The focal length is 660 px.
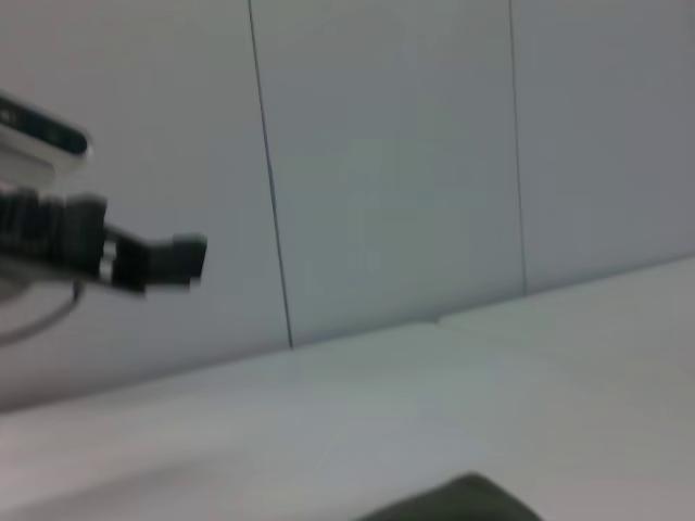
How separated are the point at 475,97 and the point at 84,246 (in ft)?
2.210

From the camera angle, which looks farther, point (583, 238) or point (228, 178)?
point (583, 238)

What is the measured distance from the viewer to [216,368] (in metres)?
0.777

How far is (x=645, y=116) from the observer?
1.043 meters

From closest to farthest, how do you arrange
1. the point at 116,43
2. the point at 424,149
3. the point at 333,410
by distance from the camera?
the point at 333,410
the point at 116,43
the point at 424,149

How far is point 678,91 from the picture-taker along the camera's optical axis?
1062mm

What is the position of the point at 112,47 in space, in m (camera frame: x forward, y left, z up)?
(0.718, 0.261, 0.234)

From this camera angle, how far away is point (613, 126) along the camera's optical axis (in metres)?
1.021

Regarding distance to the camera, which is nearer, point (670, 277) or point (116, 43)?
point (116, 43)

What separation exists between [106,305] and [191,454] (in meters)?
0.277

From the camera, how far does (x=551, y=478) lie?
0.427 meters

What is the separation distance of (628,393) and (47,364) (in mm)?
590

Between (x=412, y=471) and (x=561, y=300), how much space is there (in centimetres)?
54.5

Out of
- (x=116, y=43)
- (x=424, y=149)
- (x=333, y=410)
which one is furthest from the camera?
(x=424, y=149)

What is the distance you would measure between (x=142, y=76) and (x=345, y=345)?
1.280ft

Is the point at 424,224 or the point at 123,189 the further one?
the point at 424,224

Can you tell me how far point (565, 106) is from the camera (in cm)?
98.3

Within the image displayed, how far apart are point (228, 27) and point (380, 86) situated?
0.674 feet

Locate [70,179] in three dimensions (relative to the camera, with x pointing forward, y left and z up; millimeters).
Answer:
(716, 306, 90)

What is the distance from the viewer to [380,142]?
2.841ft

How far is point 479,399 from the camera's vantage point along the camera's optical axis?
0.583 m

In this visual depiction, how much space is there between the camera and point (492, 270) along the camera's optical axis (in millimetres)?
963

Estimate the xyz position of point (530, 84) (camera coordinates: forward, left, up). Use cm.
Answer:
(95.4, -25.4, 25.8)
